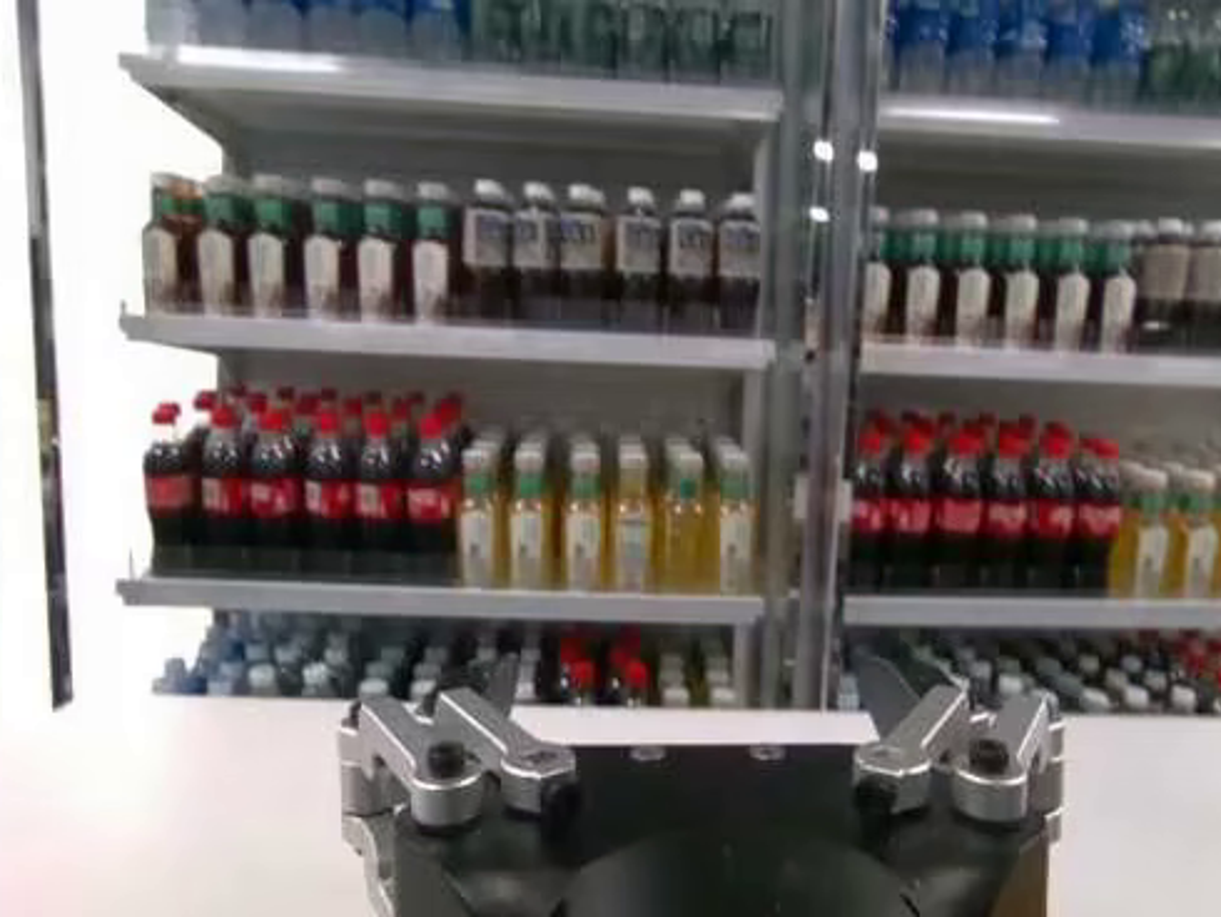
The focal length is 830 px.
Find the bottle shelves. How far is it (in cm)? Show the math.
Location: (691, 350)
Edge pixels: (120, 327), (769, 356)
Size in the image = √((769 - 120)² + (356 - 327)²) = 650 px
Physical size ≈ 88.1 cm
Depth = focal length × physical size / size in the image = 830 × 88.1 / 650 = 112.5 cm
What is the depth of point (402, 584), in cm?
113.0
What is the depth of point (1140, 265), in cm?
119.8
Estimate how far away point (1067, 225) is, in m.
1.19
